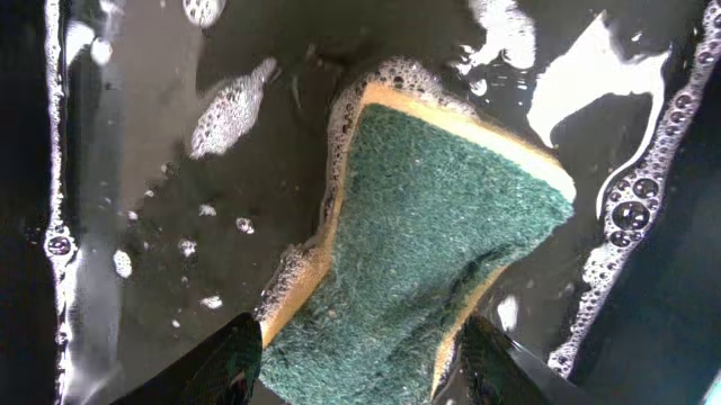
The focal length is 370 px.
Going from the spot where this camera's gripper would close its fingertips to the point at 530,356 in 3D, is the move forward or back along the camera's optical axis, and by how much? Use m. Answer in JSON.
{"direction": "back", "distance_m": 0.025}

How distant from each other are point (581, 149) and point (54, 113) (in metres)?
0.152

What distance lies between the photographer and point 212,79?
0.342ft

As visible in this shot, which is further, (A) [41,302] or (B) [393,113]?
(A) [41,302]

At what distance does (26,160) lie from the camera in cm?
10.7

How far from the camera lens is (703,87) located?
0.093 meters

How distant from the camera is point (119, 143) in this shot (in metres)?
0.112

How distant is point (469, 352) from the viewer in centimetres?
9.2

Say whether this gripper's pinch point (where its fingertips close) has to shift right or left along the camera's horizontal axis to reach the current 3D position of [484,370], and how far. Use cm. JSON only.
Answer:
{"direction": "right", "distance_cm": 2.8}

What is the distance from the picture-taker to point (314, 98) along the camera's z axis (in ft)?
0.340

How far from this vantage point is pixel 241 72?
0.337ft

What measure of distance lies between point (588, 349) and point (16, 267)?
0.596 feet

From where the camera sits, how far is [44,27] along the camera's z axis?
0.099 metres

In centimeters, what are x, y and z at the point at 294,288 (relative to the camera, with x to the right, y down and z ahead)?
(-2.1, 2.6, 11.4)

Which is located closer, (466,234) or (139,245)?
(466,234)

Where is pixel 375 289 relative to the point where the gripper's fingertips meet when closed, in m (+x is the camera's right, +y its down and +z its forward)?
(0.005, -0.009, 0.009)

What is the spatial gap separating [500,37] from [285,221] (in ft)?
0.262

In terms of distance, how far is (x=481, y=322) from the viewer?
8.6 centimetres

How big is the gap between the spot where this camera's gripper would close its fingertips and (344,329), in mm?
15

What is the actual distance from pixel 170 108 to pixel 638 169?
0.444ft

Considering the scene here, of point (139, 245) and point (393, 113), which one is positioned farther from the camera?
point (139, 245)

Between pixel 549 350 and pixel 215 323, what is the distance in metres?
0.113

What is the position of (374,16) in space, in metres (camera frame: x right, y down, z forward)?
(0.003, -0.050, 0.097)

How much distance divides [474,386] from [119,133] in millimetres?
123

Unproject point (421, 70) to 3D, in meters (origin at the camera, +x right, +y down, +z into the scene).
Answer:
(0.016, -0.036, 0.100)
